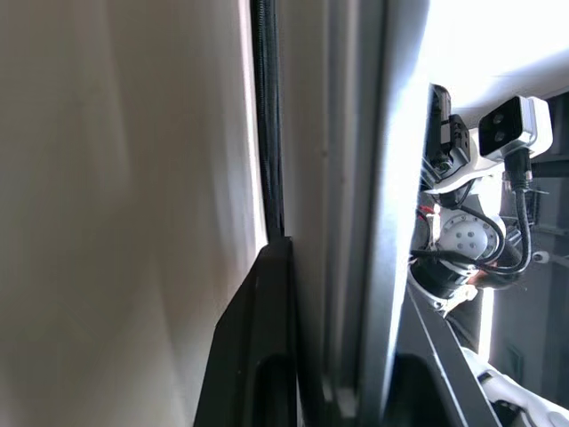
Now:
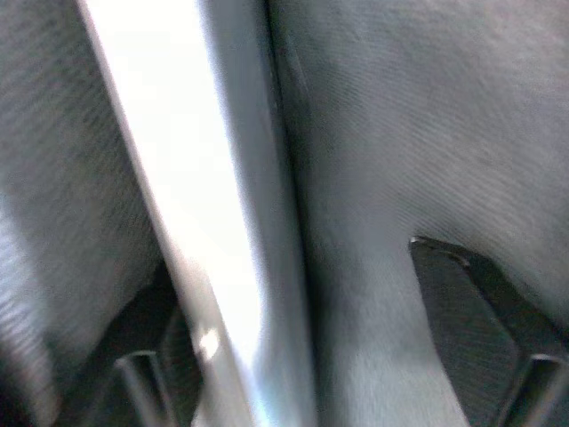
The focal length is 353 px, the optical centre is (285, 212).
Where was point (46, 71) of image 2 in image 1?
out of view
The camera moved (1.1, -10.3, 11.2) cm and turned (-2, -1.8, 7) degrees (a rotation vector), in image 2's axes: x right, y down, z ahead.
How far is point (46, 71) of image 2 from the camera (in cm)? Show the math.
Same point in image 1: out of view, so can't triangulate
Depth ≈ 6.0 cm
